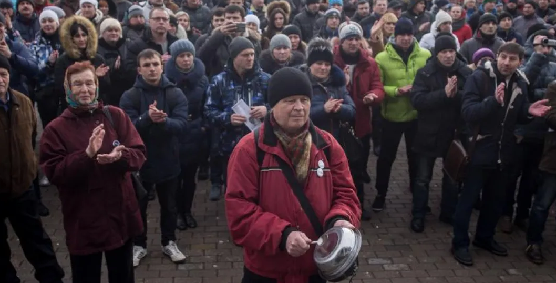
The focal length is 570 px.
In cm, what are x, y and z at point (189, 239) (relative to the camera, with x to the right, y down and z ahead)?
(-99, 110, 642)

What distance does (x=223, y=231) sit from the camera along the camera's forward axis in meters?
6.62

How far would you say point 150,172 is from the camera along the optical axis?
5.56 meters

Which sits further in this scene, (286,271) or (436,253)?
(436,253)

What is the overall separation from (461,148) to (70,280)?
4119 mm

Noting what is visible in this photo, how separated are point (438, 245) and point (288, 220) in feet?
11.5

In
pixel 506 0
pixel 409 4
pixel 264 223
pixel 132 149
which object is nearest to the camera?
pixel 264 223

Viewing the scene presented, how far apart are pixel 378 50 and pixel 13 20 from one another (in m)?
6.13

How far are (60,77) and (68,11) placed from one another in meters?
4.68

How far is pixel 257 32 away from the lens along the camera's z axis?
28.1ft

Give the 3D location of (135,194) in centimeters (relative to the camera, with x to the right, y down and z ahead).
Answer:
(-110, 41, 442)

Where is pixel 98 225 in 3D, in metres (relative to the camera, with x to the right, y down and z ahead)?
(-1.28, 0.60, 4.09)

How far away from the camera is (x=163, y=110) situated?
561cm

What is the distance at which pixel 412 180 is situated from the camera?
7.63m

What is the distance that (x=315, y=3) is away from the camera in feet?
38.3

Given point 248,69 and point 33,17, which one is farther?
point 33,17

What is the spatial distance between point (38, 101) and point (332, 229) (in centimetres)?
562

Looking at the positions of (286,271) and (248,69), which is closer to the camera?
(286,271)

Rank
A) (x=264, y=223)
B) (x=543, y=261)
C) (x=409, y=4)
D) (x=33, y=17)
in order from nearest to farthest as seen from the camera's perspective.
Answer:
1. (x=264, y=223)
2. (x=543, y=261)
3. (x=33, y=17)
4. (x=409, y=4)

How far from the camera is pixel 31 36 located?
901 cm

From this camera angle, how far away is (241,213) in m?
3.31

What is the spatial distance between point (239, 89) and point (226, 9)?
241 centimetres

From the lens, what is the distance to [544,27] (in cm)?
837
